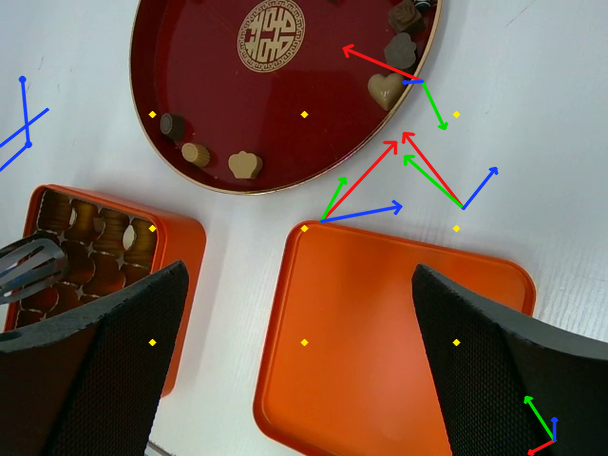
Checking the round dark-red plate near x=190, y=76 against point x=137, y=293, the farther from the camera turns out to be the round dark-red plate near x=190, y=76.
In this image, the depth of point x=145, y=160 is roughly 40 centimeters.
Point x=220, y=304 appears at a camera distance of 35 centimeters.
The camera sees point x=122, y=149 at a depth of 41 centimeters.
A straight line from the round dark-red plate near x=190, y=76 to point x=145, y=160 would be 10 centimeters long.
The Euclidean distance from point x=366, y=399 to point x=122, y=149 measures 36 centimeters.
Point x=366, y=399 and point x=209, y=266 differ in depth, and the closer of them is point x=366, y=399.
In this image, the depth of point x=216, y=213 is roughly 36 centimeters.
